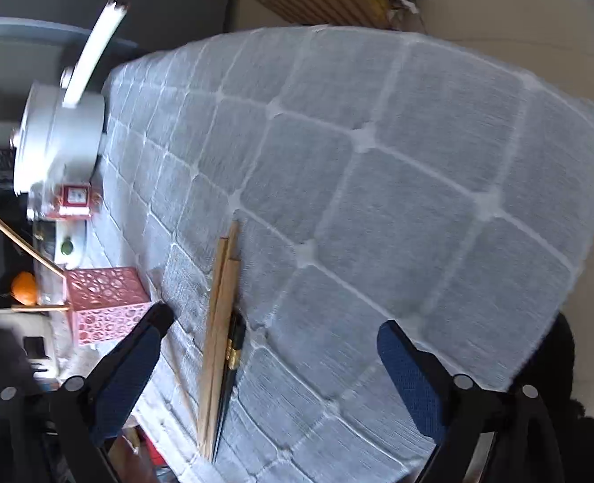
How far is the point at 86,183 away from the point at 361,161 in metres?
0.462

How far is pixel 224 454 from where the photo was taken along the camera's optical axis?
0.680ft

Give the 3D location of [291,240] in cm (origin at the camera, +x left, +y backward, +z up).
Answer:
(0.3, -15.9, 0.1)

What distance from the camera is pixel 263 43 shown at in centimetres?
17.0

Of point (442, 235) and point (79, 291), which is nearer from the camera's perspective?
point (442, 235)

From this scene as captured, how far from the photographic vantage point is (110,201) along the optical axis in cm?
35.5

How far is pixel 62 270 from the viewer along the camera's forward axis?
223 mm

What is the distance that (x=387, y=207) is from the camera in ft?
0.412

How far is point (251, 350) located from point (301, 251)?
0.082 meters

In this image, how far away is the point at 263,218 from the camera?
0.172m

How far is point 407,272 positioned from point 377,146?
0.062 metres

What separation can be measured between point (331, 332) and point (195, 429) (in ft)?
0.732

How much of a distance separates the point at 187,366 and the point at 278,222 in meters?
0.180

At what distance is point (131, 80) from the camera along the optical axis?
1.068 feet

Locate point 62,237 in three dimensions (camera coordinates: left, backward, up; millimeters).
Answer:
(453, -391, 13)

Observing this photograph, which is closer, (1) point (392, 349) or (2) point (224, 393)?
(1) point (392, 349)

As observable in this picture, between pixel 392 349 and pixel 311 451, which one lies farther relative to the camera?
pixel 311 451

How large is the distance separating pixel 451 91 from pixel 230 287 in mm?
181

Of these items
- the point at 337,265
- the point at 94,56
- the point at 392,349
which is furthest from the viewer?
the point at 94,56

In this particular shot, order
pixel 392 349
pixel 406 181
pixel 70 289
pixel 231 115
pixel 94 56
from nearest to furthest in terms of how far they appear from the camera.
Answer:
pixel 392 349
pixel 406 181
pixel 231 115
pixel 70 289
pixel 94 56

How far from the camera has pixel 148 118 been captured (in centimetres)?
28.0

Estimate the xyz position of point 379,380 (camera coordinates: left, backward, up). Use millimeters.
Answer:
(-45, -126, -72)

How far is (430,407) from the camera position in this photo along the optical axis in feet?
0.214
